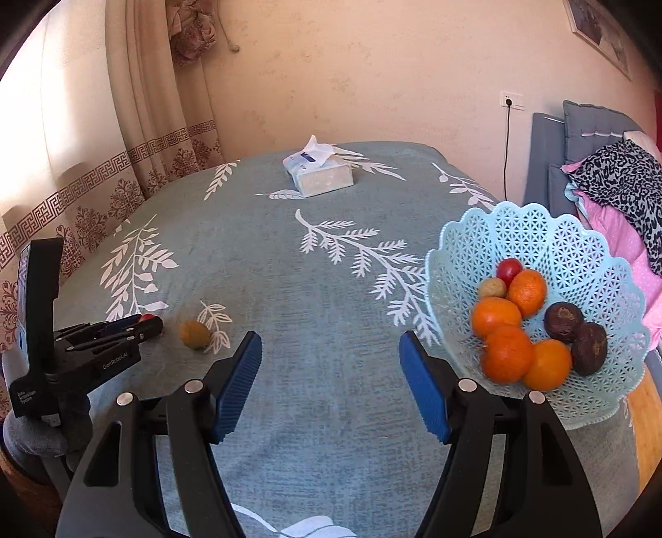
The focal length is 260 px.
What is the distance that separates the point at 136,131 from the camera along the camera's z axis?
509 millimetres

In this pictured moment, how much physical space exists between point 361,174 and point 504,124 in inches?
47.24

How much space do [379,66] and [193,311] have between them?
3.977ft

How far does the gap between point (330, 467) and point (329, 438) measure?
0.066ft

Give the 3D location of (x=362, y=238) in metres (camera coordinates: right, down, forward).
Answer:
(0.041, -0.039, 0.302)

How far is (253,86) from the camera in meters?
0.917

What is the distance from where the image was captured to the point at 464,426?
0.177ft

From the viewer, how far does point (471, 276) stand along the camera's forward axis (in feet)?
0.681

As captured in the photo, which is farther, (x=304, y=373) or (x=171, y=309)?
(x=171, y=309)

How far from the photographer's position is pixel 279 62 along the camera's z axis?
0.851 m

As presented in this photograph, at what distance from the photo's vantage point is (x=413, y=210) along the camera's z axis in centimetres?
33.6

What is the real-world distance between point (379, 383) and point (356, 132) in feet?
3.853

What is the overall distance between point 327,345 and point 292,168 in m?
0.326

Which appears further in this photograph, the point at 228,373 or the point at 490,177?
the point at 490,177

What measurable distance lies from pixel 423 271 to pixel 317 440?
18.5cm

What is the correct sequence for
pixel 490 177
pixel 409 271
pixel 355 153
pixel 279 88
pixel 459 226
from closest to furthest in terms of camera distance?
1. pixel 459 226
2. pixel 409 271
3. pixel 355 153
4. pixel 279 88
5. pixel 490 177

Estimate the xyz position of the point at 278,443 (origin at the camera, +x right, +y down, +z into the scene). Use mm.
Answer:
(-32, 111, 136)

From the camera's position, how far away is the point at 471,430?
52 mm

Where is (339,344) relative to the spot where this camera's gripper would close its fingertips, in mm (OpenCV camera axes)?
(7, 21, 67)

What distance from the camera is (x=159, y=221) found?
0.445m

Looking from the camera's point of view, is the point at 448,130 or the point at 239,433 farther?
the point at 448,130

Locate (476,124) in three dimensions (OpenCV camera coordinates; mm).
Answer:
(769, -763, 991)

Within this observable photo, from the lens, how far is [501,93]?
33.62 inches

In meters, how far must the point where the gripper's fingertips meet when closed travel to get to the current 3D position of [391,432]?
0.076

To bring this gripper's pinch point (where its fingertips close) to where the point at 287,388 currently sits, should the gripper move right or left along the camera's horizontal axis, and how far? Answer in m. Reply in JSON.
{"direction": "left", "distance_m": 0.031}

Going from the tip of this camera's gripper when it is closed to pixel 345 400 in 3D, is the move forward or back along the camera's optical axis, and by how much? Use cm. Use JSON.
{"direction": "forward", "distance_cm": 2.9}

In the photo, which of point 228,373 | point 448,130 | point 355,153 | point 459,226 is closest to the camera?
point 228,373
